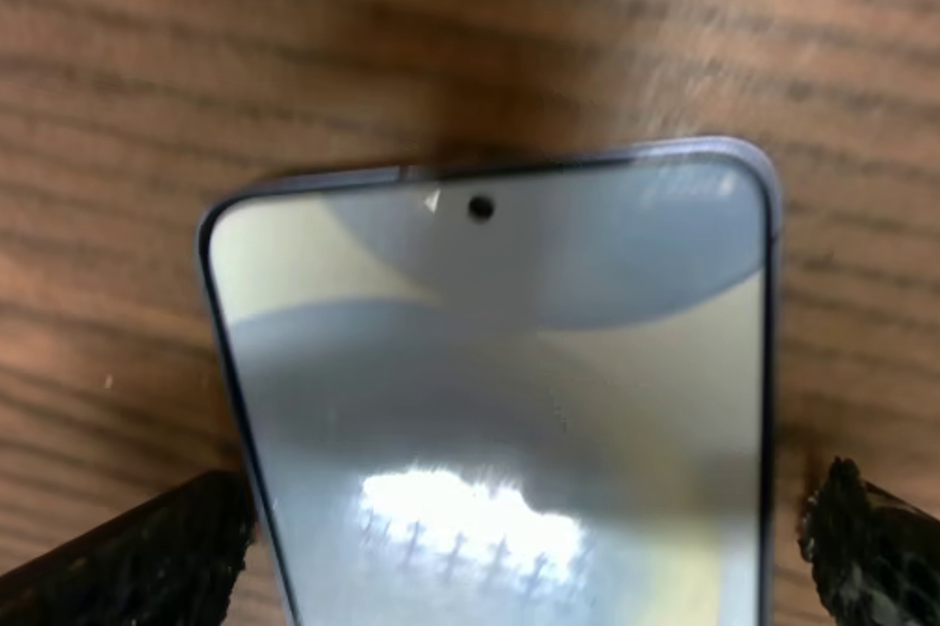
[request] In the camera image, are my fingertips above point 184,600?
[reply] yes
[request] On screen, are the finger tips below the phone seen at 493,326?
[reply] yes
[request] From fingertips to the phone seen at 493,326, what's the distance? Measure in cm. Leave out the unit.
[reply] 3.0
